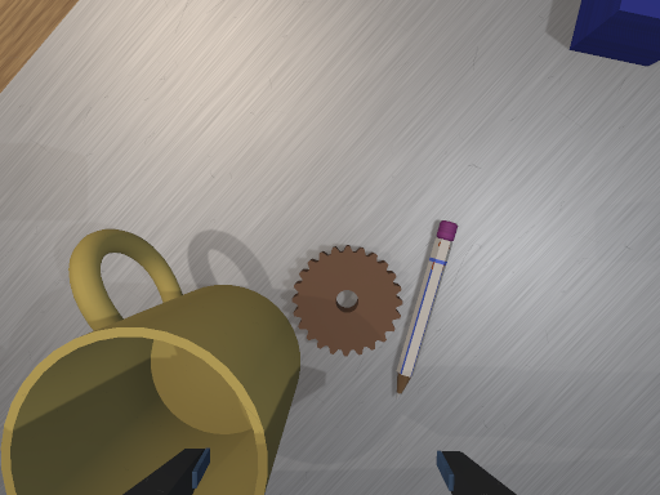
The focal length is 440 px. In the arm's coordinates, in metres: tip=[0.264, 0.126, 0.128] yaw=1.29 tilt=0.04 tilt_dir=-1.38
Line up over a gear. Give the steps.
Gear: at (348, 320)
Going straight down, the gripper lands at: (331, 364)
Error right in the picture ≈ 0.008 m
Error up in the picture ≈ 0.027 m
Picture right, in the arm's axes = (cos(yaw), sin(yaw)) = (cos(1.29), sin(1.29)) = (0.277, 0.961)
Picture up, in the arm's axes = (-sin(yaw), cos(yaw)) = (-0.961, 0.277)
Move = error right × picture right + error up × picture up = 0.008 × (0.277, 0.961) + 0.027 × (-0.961, 0.277) = (-0.024, 0.015) m
New position = tip + move = (0.264, 0.126) + (-0.024, 0.015) = (0.240, 0.141) m
Length of the move = √((-0.024)² + 0.015²) = 0.028 m
Lined up already (within 0.02 m)? 0.028 ≥ 0.02, so no
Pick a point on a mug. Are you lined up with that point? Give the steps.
Mug: at (154, 387)
Going straight down, the gripper lands at: (331, 364)
Error right in the picture ≈ -0.095 m
Error up in the picture ≈ -0.013 m
Picture right, in the arm's axes = (cos(yaw), sin(yaw)) = (cos(1.29), sin(1.29)) = (0.277, 0.961)
Picture up, in the arm's axes = (-sin(yaw), cos(yaw)) = (-0.961, 0.277)
Move = error right × picture right + error up × picture up = -0.095 × (0.277, 0.961) + (-0.013) × (-0.961, 0.277) = (-0.014, -0.095) m
New position = tip + move = (0.264, 0.126) + (-0.014, -0.095) = (0.250, 0.031) m
Length of the move = √((-0.014)² + (-0.095)²) = 0.096 m
Lined up (within 0.02 m)? 0.096 ≥ 0.02, so no
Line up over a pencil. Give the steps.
Pencil: at (426, 303)
Going straight down, the gripper lands at: (331, 364)
Error right in the picture ≈ 0.048 m
Error up in the picture ≈ 0.036 m
Picture right, in the arm's axes = (cos(yaw), sin(yaw)) = (cos(1.29), sin(1.29)) = (0.277, 0.961)
Picture up, in the arm's axes = (-sin(yaw), cos(yaw)) = (-0.961, 0.277)
Move = error right × picture right + error up × picture up = 0.048 × (0.277, 0.961) + 0.036 × (-0.961, 0.277) = (-0.021, 0.056) m
New position = tip + move = (0.264, 0.126) + (-0.021, 0.056) = (0.243, 0.182) m
Length of the move = √((-0.021)² + 0.056²) = 0.060 m
Lined up already (within 0.02 m)? 0.060 ≥ 0.02, so no
